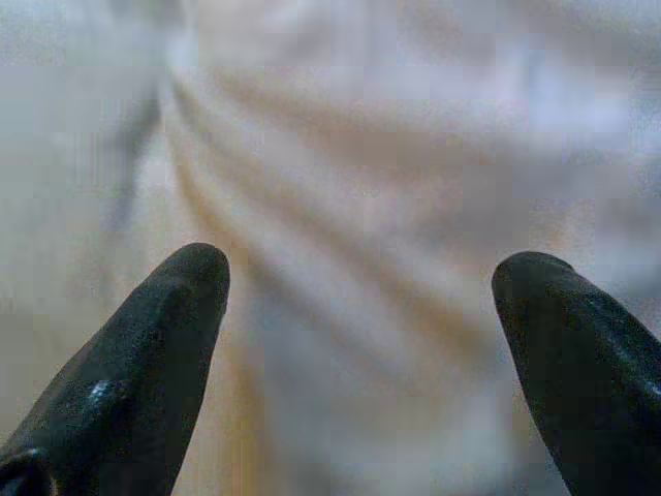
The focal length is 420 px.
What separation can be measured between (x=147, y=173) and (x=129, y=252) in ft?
0.139

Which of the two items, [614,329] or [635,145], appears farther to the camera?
[635,145]

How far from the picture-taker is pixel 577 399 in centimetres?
7.0

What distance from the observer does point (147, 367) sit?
0.198 ft

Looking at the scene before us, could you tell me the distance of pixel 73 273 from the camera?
191mm

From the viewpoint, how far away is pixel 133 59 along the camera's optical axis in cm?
22.8

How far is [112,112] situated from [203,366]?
187mm

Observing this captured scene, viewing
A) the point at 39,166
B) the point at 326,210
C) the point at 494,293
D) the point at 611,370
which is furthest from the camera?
the point at 39,166

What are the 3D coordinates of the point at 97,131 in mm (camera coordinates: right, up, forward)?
(-122, 60, 212)

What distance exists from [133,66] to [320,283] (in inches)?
7.27

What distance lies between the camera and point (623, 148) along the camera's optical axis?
4.38 inches

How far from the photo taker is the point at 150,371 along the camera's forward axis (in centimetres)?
6.0

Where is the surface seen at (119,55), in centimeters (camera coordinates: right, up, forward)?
(-11.9, 10.7, 22.7)

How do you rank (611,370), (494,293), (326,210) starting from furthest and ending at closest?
(326,210), (494,293), (611,370)

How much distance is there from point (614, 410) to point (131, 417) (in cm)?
7.0

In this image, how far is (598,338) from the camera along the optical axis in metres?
0.066

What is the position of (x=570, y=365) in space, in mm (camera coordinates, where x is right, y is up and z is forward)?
(41, -20, 72)

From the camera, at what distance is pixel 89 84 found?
219 millimetres

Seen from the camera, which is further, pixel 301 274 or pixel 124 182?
pixel 124 182

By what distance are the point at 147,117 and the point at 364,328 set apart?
174 millimetres

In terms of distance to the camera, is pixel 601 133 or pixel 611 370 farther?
pixel 601 133

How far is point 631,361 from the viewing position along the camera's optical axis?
60 mm

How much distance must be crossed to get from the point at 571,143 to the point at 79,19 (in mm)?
258
